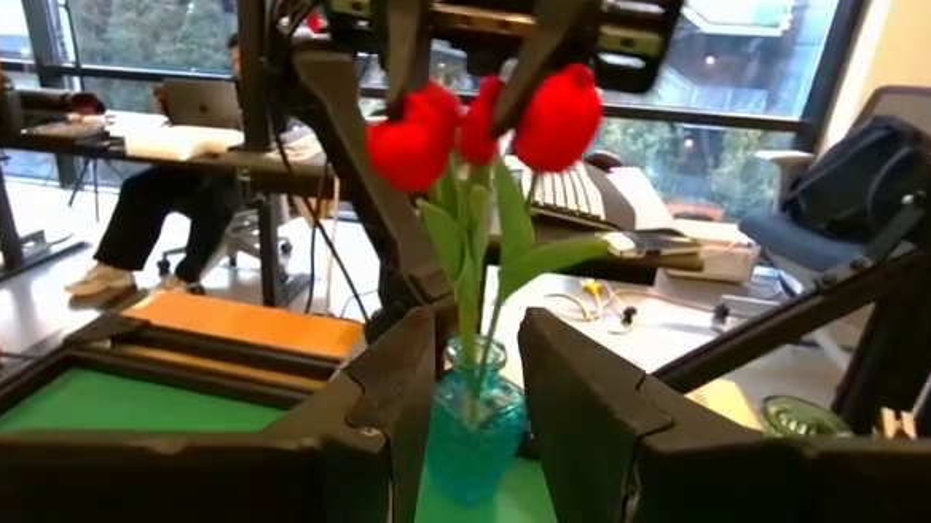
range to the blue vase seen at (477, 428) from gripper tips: 30.0 cm
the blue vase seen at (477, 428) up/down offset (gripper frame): 20.7 cm down
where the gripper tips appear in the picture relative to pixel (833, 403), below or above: above
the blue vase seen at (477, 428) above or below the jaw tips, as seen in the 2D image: below
